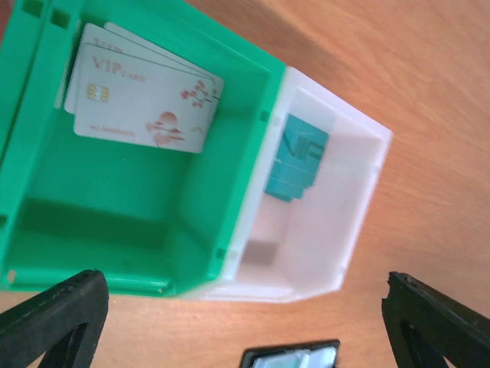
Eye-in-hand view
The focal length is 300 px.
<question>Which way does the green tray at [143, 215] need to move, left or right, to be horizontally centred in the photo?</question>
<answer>right</answer>
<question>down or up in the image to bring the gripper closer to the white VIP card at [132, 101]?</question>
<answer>up</answer>
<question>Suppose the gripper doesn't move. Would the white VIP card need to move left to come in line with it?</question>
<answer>No.</answer>
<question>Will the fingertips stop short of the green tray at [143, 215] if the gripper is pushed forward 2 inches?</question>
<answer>Yes.</answer>
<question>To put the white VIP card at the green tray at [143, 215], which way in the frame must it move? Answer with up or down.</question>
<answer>down</answer>
